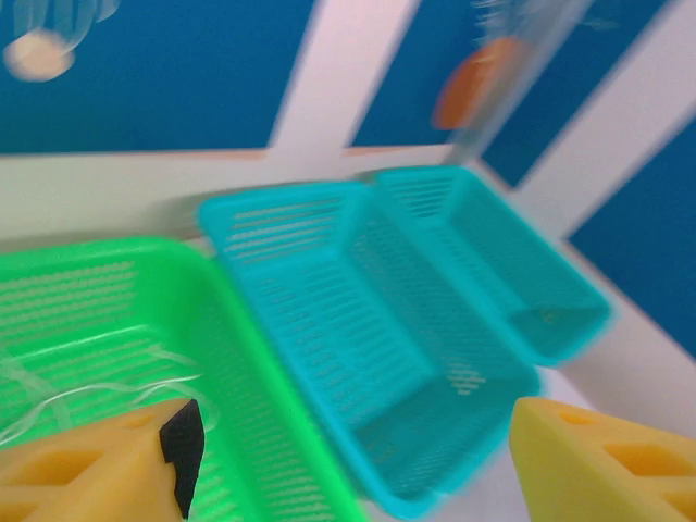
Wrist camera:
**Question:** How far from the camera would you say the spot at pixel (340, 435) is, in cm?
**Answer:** ~32.2 cm

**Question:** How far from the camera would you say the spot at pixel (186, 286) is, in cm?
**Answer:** ~39.7 cm

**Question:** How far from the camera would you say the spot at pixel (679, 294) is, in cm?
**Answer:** ~58.3 cm

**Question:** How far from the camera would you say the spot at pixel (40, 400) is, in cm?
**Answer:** ~34.2 cm

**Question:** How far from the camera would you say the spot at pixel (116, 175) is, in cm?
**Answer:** ~41.8 cm

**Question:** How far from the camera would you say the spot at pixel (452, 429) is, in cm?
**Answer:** ~44.9 cm

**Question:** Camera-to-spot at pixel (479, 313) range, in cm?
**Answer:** ~49.8 cm

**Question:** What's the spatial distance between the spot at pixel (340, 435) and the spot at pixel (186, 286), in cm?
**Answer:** ~19.6 cm

